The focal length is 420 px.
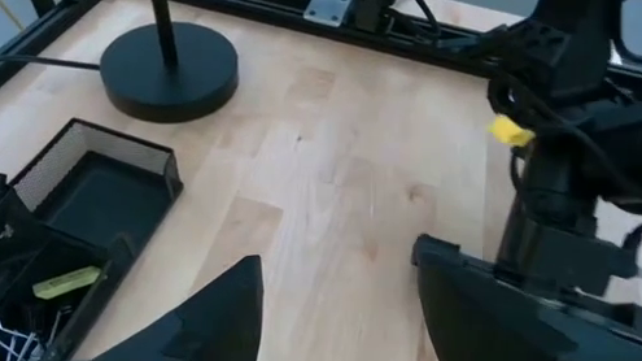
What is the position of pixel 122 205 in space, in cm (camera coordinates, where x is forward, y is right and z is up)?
(37.1, -18.1, -2.3)

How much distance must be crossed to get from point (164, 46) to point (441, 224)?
0.343 metres

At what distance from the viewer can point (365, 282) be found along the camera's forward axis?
0.359m

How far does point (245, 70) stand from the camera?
0.512 meters

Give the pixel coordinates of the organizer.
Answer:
(77, 234)

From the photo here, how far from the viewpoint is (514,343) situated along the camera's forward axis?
0.218ft

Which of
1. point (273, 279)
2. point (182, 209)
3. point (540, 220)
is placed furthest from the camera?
point (182, 209)

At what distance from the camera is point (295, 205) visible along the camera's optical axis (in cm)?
39.9

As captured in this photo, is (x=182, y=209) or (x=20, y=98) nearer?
(x=182, y=209)

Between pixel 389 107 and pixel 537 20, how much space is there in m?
0.208

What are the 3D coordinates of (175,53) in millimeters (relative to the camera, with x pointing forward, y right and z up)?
(461, -162, 140)

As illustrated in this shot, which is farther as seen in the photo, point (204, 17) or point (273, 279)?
point (204, 17)

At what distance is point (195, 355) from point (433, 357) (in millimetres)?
310

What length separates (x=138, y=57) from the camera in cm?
46.5

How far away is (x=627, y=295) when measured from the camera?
382 mm

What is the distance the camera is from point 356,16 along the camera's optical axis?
0.554 m

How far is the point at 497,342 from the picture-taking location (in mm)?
71

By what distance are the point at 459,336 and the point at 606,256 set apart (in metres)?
0.249
